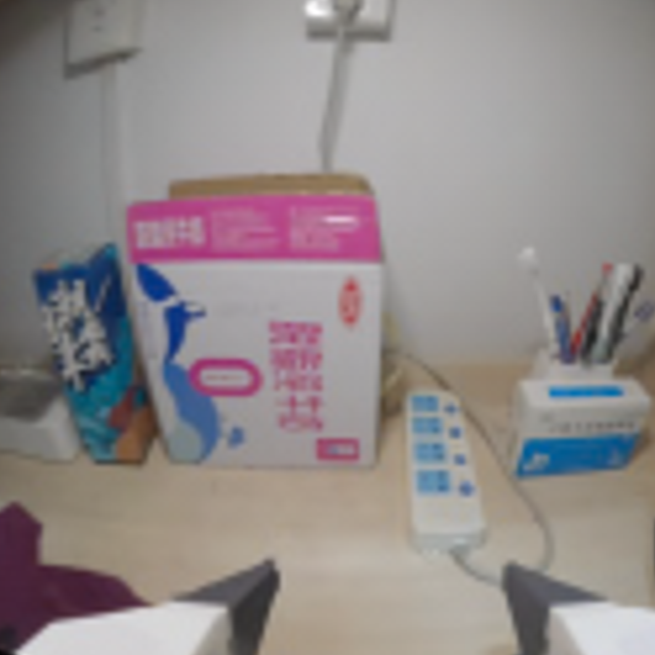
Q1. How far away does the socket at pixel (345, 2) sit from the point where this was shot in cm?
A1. ~38.3 centimetres.

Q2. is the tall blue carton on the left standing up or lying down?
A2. standing upright

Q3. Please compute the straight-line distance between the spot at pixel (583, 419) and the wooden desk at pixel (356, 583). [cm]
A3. ~26.8 centimetres.

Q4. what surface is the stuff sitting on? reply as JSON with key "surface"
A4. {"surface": "light wooden desk"}

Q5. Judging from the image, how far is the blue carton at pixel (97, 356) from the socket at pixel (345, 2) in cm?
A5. ~42.7 centimetres.

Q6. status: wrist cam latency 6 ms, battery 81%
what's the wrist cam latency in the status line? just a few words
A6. 6 ms

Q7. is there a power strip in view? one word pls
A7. Yes

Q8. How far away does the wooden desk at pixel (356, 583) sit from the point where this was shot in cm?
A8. ~34.1 centimetres.

